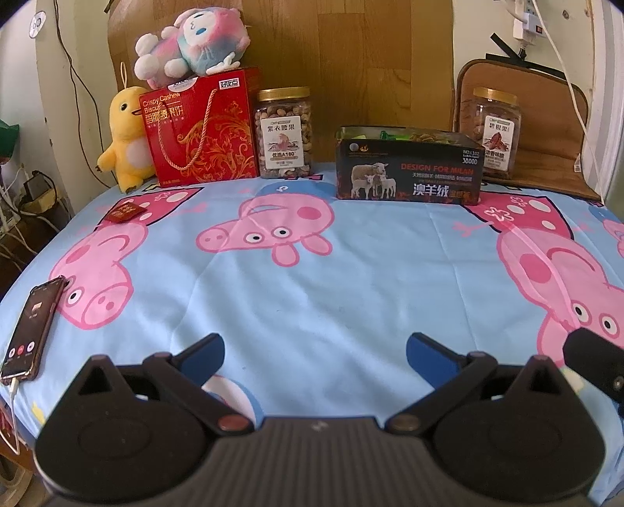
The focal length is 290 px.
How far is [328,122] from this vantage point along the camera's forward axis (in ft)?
1.729

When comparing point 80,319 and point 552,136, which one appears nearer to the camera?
point 80,319

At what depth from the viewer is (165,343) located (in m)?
0.201

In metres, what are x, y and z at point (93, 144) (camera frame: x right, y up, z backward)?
(-0.602, 0.328, -0.547)

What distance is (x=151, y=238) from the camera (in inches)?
12.74

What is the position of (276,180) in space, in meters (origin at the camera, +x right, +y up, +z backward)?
(-0.068, 0.140, -0.451)

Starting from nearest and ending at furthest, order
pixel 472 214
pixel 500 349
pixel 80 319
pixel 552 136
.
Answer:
pixel 500 349 → pixel 80 319 → pixel 472 214 → pixel 552 136

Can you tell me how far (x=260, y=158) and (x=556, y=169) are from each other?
646 mm

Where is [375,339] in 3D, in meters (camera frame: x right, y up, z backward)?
(0.040, -0.051, -0.200)

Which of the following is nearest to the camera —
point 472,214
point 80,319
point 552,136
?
point 80,319

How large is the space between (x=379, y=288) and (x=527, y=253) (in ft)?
0.607

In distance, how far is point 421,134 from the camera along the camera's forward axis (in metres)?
0.378

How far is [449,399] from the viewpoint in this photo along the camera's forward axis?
65 mm

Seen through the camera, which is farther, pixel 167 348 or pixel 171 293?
pixel 171 293

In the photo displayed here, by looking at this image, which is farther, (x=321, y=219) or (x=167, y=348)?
(x=321, y=219)

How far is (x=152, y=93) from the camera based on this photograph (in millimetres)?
370

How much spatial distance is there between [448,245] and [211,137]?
39.9cm

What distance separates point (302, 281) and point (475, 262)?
16.8 cm

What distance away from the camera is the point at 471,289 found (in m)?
0.229

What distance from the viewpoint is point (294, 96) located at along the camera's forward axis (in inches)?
15.64

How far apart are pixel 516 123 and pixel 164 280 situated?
1.877 feet

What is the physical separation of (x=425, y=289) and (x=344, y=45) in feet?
1.554

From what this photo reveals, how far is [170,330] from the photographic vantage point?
0.211 metres
